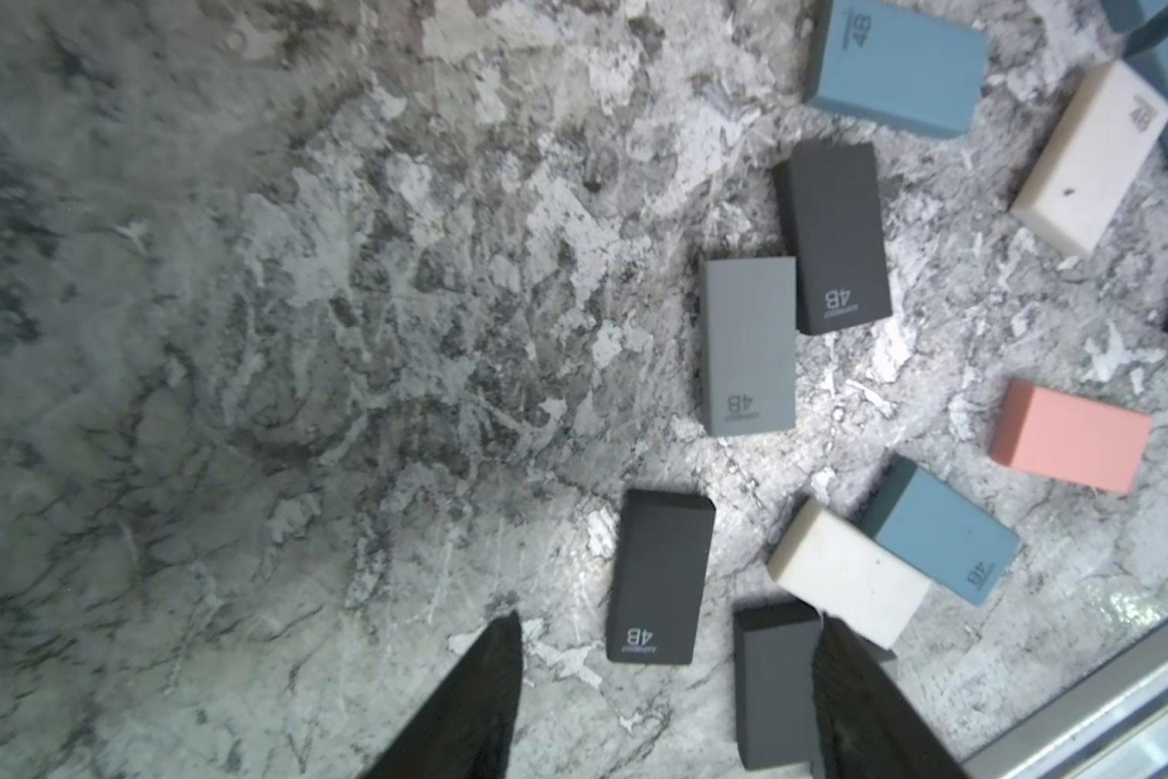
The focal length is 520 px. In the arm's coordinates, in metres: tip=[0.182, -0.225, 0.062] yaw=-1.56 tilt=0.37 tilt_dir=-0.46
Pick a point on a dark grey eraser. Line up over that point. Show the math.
Dark grey eraser: pixel (775, 681)
Where the gripper would land: (629, 527)
Gap right in the picture ≈ 0.016 m
Gap up in the picture ≈ 0.004 m
Picture right, in the arm's axes = (cos(yaw), sin(yaw)) = (cos(-1.56), sin(-1.56)) = (0.011, -1.000)
Picture up, in the arm's axes = (-sin(yaw), cos(yaw)) = (1.000, 0.011)
Move = gap right × picture right + gap up × picture up = 0.016 × (0.011, -1.000) + 0.004 × (1.000, 0.011) = (0.004, -0.016) m
Goal = tip + move = (0.182, -0.225) + (0.004, -0.016) = (0.186, -0.241) m
Length of the move = √(0.004² + (-0.016)²) = 0.016 m
Lined up to begin with (within 0.02 m)? 0.016 < 0.02, so yes
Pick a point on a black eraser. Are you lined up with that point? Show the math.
Black eraser: pixel (660, 576)
Where the gripper would land: (629, 527)
Gap right in the picture ≈ 0.009 m
Gap up in the picture ≈ -0.013 m
Picture right, in the arm's axes = (cos(yaw), sin(yaw)) = (cos(-1.56), sin(-1.56)) = (0.011, -1.000)
Picture up, in the arm's axes = (-sin(yaw), cos(yaw)) = (1.000, 0.011)
Move = gap right × picture right + gap up × picture up = 0.009 × (0.011, -1.000) + (-0.013) × (1.000, 0.011) = (-0.013, -0.009) m
Goal = tip + move = (0.182, -0.225) + (-0.013, -0.009) = (0.169, -0.234) m
Length of the move = √((-0.013)² + (-0.009)²) = 0.016 m
Lined up (within 0.02 m)? 0.016 < 0.02, so yes
